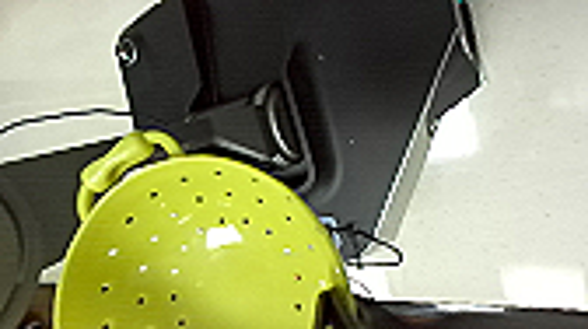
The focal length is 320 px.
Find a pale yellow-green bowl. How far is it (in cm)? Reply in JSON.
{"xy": [197, 257], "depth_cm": 15.8}
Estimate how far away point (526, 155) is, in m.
0.64
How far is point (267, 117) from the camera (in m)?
0.42
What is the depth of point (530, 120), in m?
0.62
